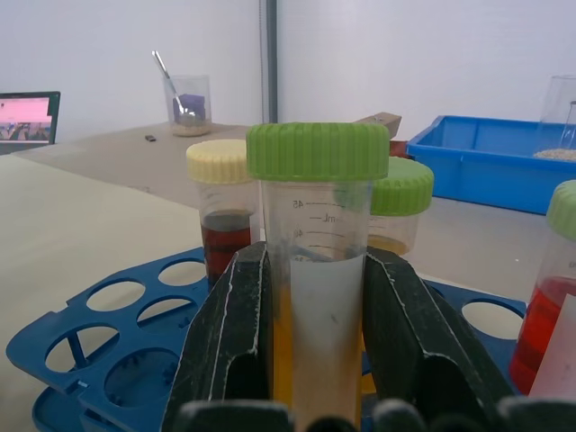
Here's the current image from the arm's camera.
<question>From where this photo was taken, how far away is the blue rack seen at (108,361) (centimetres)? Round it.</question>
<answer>around 14 cm</answer>
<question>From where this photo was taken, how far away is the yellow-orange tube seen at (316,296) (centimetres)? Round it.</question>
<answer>around 8 cm</answer>
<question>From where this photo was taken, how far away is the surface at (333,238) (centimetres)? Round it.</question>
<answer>around 7 cm</answer>
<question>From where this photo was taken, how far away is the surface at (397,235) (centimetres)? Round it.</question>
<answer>around 13 cm</answer>
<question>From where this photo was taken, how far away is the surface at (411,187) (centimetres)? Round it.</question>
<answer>around 12 cm</answer>
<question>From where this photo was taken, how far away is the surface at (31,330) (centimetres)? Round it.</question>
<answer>around 15 cm</answer>
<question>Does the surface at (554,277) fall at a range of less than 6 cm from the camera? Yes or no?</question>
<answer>no</answer>
